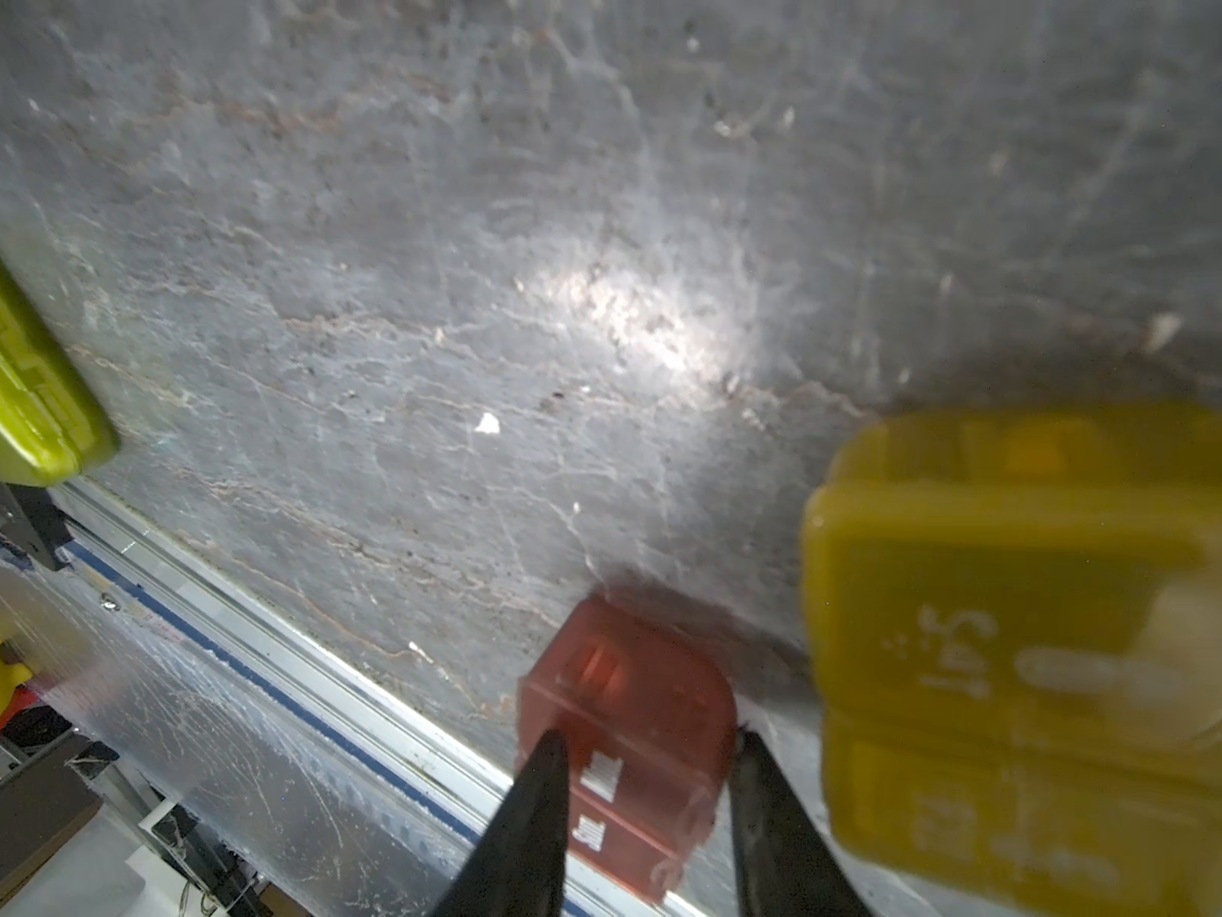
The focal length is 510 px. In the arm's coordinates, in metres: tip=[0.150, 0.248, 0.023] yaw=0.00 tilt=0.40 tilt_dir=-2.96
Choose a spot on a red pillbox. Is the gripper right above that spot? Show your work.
Red pillbox: pixel (632, 713)
Where the gripper would land: (660, 752)
Error right in the picture ≈ -0.006 m
Error up in the picture ≈ 0.007 m
Picture right, in the arm's axes = (cos(yaw), sin(yaw)) = (cos(0.00), sin(0.00)) = (1.000, 0.000)
Picture up, in the arm's axes = (-sin(yaw), cos(yaw)) = (0.000, 1.000)
Move = error right × picture right + error up × picture up = -0.006 × (1.000, 0.000) + 0.007 × (0.000, 1.000) = (-0.006, 0.007) m
New position = tip + move = (0.150, 0.248) + (-0.006, 0.007) = (0.144, 0.255) m
Length of the move = √((-0.006)² + 0.007²) = 0.009 m
Lined up (within 0.02 m)? 0.009 < 0.02, so yes
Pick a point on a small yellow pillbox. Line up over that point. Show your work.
Small yellow pillbox: pixel (1061, 652)
Where the gripper would land: (660, 752)
Error right in the picture ≈ 0.043 m
Error up in the picture ≈ 0.055 m
Picture right, in the arm's axes = (cos(yaw), sin(yaw)) = (cos(0.00), sin(0.00)) = (1.000, 0.000)
Picture up, in the arm's axes = (-sin(yaw), cos(yaw)) = (0.000, 1.000)
Move = error right × picture right + error up × picture up = 0.043 × (1.000, 0.000) + 0.055 × (0.000, 1.000) = (0.043, 0.055) m
New position = tip + move = (0.150, 0.248) + (0.043, 0.055) = (0.193, 0.303) m
Length of the move = √(0.043² + 0.055²) = 0.070 m
Lined up before the move (within 0.02 m)? 0.070 ≥ 0.02, so no
